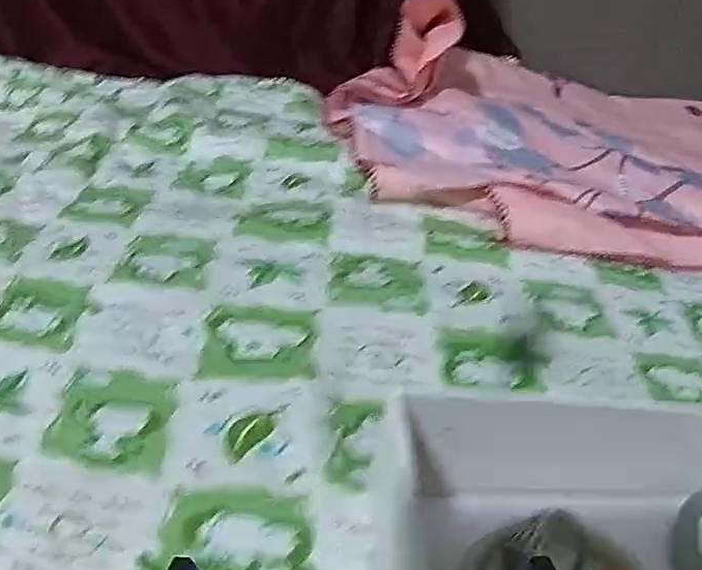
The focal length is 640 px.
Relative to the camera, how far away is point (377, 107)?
0.44 m

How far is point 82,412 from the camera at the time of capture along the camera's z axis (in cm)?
20.1

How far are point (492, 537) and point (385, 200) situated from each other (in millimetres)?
216

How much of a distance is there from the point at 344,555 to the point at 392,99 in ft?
1.18

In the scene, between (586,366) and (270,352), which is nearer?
(270,352)

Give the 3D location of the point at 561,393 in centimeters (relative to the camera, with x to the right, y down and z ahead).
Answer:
(8.6, 4.2, 24.7)

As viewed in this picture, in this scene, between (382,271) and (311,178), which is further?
(311,178)

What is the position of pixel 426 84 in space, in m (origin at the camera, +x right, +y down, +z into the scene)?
(0.058, -0.163, 0.493)

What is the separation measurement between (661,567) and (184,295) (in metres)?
0.21

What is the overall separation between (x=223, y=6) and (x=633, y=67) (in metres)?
0.49

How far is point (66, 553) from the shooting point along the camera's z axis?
0.512ft

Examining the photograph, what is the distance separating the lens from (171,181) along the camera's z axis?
0.35m

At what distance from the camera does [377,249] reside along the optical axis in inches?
12.29

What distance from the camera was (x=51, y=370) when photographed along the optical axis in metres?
0.21

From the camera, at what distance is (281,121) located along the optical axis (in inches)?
16.83

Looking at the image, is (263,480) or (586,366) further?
(586,366)

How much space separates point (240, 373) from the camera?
22.8 centimetres
